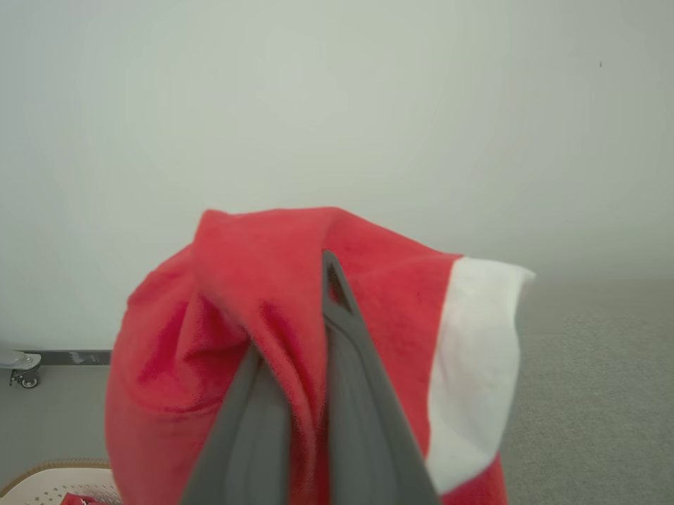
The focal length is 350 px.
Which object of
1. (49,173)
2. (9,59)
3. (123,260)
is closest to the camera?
(9,59)

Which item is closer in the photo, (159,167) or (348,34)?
(348,34)

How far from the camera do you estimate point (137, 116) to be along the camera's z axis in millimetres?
517

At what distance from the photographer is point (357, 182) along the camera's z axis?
58.8 cm

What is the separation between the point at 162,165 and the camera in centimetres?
55.8

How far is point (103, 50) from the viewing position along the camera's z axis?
0.469 meters

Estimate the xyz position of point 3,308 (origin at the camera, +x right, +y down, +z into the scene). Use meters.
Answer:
(-0.764, 0.131, 0.690)

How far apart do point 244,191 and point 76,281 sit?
43.1 centimetres

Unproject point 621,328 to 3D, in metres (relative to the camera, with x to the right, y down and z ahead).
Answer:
(0.486, 0.131, 0.641)

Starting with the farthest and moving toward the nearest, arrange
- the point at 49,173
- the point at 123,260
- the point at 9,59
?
the point at 123,260 → the point at 49,173 → the point at 9,59

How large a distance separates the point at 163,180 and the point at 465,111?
1.640 ft

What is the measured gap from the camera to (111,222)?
607 millimetres

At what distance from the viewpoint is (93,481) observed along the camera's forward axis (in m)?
0.431

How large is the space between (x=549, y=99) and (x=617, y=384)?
43.9 centimetres

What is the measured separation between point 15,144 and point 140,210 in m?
0.240

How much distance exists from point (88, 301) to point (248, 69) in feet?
1.948

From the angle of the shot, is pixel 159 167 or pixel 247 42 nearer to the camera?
pixel 247 42

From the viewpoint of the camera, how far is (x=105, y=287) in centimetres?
67.6

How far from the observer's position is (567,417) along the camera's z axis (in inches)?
19.88

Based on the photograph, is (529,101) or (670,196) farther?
(670,196)

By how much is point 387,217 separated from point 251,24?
14.39 inches

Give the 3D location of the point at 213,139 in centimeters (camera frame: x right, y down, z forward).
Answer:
(-19.9, -18.3, 54.1)

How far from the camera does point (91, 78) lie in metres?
0.487
